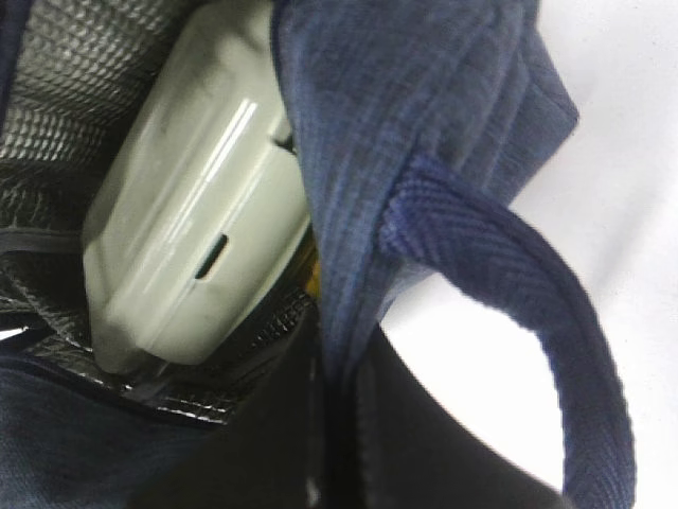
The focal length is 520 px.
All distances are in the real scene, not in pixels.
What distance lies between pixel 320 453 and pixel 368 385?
0.019 metres

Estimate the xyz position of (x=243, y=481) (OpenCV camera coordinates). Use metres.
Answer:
(-0.011, 0.028, 0.060)

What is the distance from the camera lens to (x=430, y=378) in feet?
0.880

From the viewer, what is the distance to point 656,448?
9.55 inches

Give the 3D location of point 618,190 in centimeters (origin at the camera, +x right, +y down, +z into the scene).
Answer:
(13.6, -2.2, 25.8)

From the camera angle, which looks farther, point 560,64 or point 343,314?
point 560,64

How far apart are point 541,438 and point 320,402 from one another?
21.2 cm

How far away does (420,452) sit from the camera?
67mm

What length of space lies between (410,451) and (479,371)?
20.9 centimetres

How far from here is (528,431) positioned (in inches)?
10.06

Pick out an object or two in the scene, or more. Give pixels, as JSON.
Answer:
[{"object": "wall", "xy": [348, 281]}]

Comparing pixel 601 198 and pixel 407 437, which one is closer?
pixel 407 437

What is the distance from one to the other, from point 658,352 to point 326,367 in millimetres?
218

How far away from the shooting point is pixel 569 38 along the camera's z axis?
0.270 m

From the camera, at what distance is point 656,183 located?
10.00 inches

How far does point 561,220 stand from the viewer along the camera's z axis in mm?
262

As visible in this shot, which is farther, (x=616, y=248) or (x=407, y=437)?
(x=616, y=248)

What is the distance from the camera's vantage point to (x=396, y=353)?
9.6 centimetres
